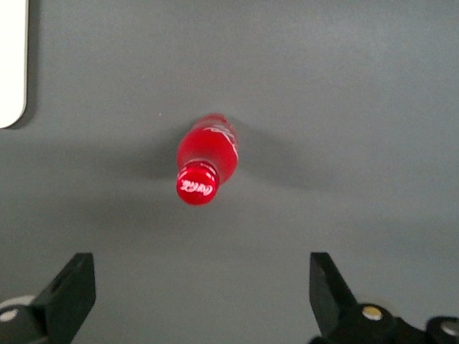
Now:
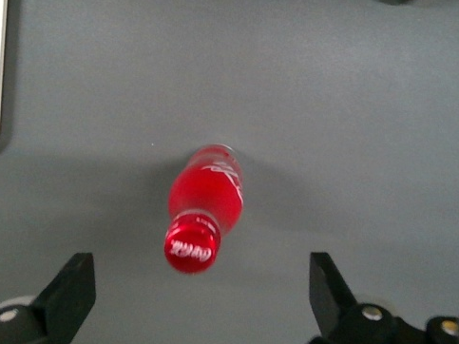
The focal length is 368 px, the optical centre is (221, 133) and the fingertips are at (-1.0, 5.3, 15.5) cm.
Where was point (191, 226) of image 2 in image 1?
[196, 169]
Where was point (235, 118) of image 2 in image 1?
[231, 89]
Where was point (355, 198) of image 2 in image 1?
[339, 157]
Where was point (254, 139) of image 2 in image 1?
[248, 107]
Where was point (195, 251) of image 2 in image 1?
[200, 187]
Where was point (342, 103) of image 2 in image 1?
[325, 75]
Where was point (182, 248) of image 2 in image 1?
[190, 185]
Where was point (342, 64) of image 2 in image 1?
[324, 40]
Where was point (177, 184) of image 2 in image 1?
[184, 141]
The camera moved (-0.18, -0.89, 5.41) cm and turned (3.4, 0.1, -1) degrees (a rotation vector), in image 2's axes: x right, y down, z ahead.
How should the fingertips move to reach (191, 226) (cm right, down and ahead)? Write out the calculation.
Match in image 1: (196, 169)
Lens distortion: small
With the camera's turn undone = (196, 169) rotated by (-3.4, -0.1, 1) degrees = (194, 191)
Parallax in y = 191 − 226 = -35 px
Pixels from centre = 191 − 133 = 58 px
Depth = (focal length × move down − pixels from centre × move ahead) ÷ parallax = (368 × (-0.89) − 58 × 5.41) ÷ (-35) = (-327.52 − 313.78) ÷ (-35) = -641.3 ÷ (-35) = 18.3 cm
Right of the camera = (x − centre x) × depth ÷ focal length = (191 − 221) × 18.3 ÷ 368 = -1.5 cm
Down from the camera = (y − centre y) × depth ÷ focal length = (226 − 133) × 18.3 ÷ 368 = 4.6 cm
Offset = (right, down, depth) − fingertips = (-1.5, 4.6, 18.3) − (-1.0, 5.3, 15.5) = (-0.5, -0.7, 2.8) cm
Between the fingers? no
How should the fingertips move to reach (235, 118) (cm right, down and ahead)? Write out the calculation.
Match in image 1: (231, 89)
Lens distortion: small
With the camera's turn undone = (231, 89) rotated by (-3.4, -0.1, 1) degrees = (231, 111)
Parallax in y = 111 − 118 = -7 px, too small to triangulate
Depth by eye ≈ 35.4 cm
Right of the camera = (x − centre x) × depth ÷ focal length = (235 − 221) × 35.4 ÷ 368 = 1.3 cm
Down from the camera = (y − centre y) × depth ÷ focal length = (118 − 133) × 35.4 ÷ 368 = -1.4 cm
Offset = (right, down, depth) − fingertips = (1.3, -1.4, 35.4) − (-1.0, 5.3, 15.5) = (2.3, -6.7, 19.9) cm
Between the fingers? no
